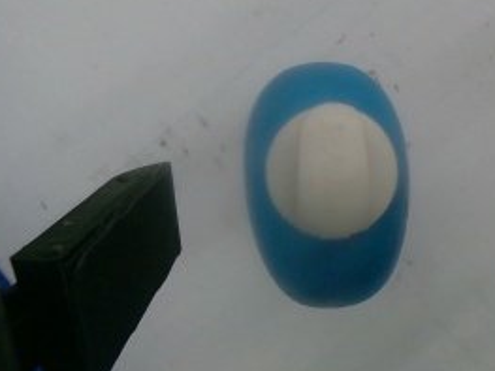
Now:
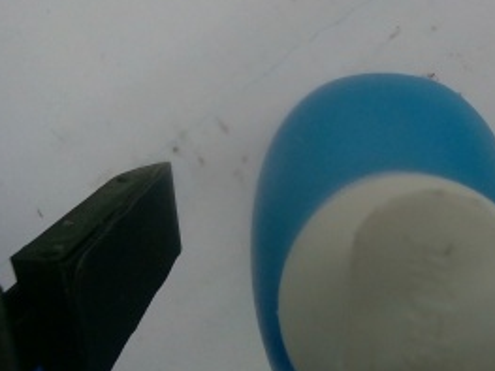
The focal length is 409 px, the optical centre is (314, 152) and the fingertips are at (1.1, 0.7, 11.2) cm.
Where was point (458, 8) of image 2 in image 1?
[390, 18]
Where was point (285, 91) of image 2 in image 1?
[253, 89]
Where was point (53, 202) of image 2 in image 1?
[56, 195]
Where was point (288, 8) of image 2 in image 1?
[253, 21]
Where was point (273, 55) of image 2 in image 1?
[242, 60]
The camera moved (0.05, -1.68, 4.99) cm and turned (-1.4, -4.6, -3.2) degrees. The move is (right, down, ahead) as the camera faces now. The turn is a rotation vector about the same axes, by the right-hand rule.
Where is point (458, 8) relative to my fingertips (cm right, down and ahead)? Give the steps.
In image 1: (390, 18)
Lens distortion: small
Without the rotation = (390, 18) rotated by (1.4, 4.6, 3.2) degrees = (433, 10)
Shift in x = 433 - 458 = -25 px
Pixels from centre = 433 - 314 = 119 px
Depth = (focal length * move right - pixels from centre * move ahead) / shift = (409 * 0.05 - 119 * 4.99) / (-25) = (20.45 - 593.81) / (-25) = -573.36 / (-25) = 22.9 cm
Right of the camera = (x - centre x) * depth / focal length = (458 - 314) * 22.9 / 409 = 8.1 cm
Down from the camera = (y - centre y) * depth / focal length = (8 - 152) * 22.9 / 409 = -8.1 cm
Offset = (right, down, depth) - fingertips = (8.1, -8.1, 22.9) - (1.1, 0.7, 11.2) = (7.0, -8.8, 11.7) cm
Is that point where the fingertips would close? no
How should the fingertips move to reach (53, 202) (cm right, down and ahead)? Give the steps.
In image 1: (56, 195)
Lens distortion: small
Without the rotation = (56, 195) rotated by (1.4, 4.6, 3.2) degrees = (99, 170)
Shift in x = 99 - 53 = 46 px
Pixels from centre = 99 - 314 = -215 px
Depth = (focal length * move right - pixels from centre * move ahead) / shift = (409 * 0.05 - (-215) * 4.99) / 46 = (20.45 - (-1072.85)) / 46 = 1093.3 / 46 = 23.8 cm
Right of the camera: about -15.4 cm
Down from the camera: about 2.9 cm
Offset = (right, down, depth) - fingertips = (-15.4, 2.9, 23.8) - (1.1, 0.7, 11.2) = (-16.5, 2.2, 12.6) cm
Is that point where the fingertips would close? no
